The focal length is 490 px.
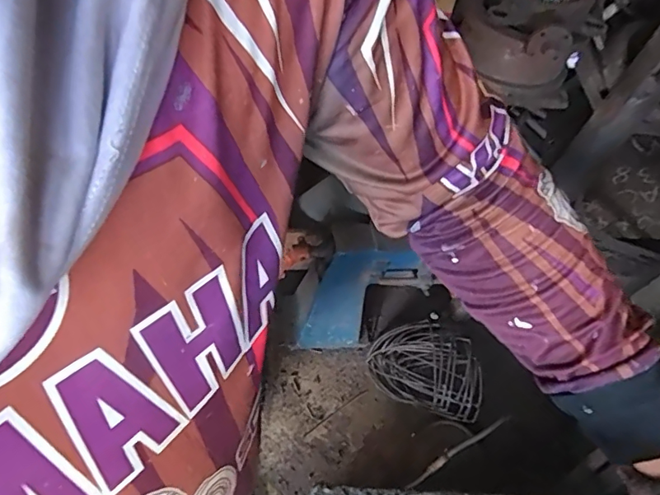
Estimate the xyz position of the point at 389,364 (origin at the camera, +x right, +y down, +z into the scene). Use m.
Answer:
(0.160, 0.324, 1.393)

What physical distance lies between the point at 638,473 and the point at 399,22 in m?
0.328

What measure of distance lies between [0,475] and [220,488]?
136mm

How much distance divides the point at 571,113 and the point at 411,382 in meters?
0.759

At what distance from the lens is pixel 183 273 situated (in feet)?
0.702

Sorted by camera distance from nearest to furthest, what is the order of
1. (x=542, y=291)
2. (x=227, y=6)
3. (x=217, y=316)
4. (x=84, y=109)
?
(x=84, y=109)
(x=227, y=6)
(x=217, y=316)
(x=542, y=291)

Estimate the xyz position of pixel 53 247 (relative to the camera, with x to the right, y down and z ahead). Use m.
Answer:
(-0.086, 0.000, 0.144)

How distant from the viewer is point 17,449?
0.192 m

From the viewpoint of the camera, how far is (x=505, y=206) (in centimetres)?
32.5

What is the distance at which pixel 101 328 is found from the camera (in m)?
0.200

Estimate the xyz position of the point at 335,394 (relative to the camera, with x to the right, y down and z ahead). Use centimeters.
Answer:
(1.3, 40.2, 135.3)

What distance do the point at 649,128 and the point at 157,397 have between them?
3.165 feet

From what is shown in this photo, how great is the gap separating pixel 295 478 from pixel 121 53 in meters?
1.234

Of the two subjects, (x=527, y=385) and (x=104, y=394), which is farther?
(x=527, y=385)

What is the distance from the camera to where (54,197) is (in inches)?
5.62

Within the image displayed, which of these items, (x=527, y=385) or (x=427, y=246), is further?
(x=527, y=385)

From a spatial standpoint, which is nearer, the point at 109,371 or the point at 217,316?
the point at 109,371

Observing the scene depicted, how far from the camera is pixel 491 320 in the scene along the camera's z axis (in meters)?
0.370

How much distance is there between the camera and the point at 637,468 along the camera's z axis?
35.3 cm

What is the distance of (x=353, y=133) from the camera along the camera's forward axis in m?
0.275

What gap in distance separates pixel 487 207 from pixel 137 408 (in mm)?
239

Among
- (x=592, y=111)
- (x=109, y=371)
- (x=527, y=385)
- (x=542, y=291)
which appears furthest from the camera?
(x=527, y=385)

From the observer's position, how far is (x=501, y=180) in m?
0.321
